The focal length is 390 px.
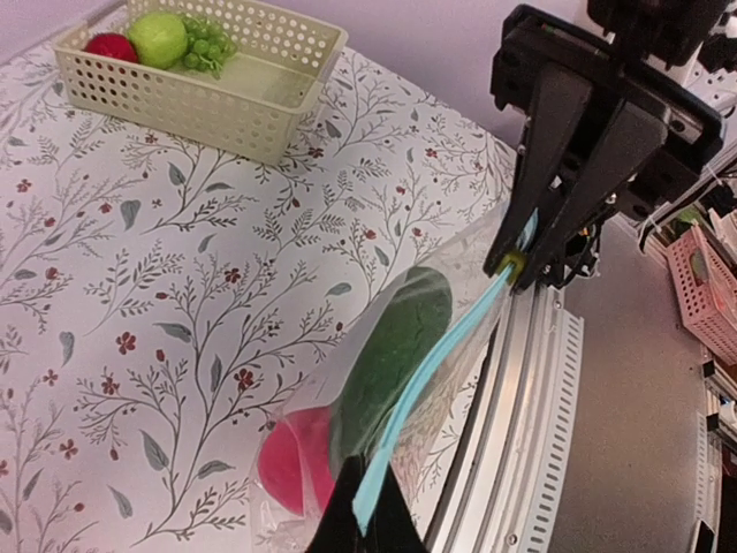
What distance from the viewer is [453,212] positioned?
453mm

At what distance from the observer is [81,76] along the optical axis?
29.6 centimetres

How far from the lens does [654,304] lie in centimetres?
54.6

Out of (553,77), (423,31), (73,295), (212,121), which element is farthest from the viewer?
(423,31)

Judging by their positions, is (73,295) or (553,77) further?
(73,295)

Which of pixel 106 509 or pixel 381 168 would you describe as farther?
pixel 381 168

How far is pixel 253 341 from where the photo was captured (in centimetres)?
29.6

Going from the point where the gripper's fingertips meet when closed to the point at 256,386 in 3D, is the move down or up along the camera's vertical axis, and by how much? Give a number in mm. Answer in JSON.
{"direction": "down", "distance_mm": 35}

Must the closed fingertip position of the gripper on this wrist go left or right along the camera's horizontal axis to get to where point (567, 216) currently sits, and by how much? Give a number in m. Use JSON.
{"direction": "right", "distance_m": 0.067}

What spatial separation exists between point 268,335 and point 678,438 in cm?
59.4

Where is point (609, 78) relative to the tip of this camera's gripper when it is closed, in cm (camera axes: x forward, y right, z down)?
(1.7, 8.8, -12.1)

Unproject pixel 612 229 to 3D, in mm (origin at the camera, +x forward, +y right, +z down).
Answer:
(596, 436, -73)

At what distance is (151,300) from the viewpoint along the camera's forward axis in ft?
0.917

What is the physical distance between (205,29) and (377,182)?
0.297 m

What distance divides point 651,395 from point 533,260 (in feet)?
1.638

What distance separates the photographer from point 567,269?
0.481 m

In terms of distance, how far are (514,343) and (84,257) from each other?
41.8 centimetres

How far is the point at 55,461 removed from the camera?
0.635 feet

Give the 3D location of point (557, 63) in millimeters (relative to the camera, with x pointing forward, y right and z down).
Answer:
(118, 70, -75)

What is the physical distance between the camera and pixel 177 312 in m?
0.284

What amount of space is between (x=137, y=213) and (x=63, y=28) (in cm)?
41.3

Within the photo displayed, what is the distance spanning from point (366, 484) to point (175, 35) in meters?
0.475

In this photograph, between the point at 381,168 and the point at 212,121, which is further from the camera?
the point at 381,168

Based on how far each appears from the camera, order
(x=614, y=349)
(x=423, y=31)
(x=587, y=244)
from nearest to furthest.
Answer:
(x=614, y=349), (x=587, y=244), (x=423, y=31)

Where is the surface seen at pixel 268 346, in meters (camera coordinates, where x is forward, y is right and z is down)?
(0.299, -0.075, 0.059)

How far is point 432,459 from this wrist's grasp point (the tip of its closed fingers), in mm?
237

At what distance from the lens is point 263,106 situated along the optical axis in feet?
1.023
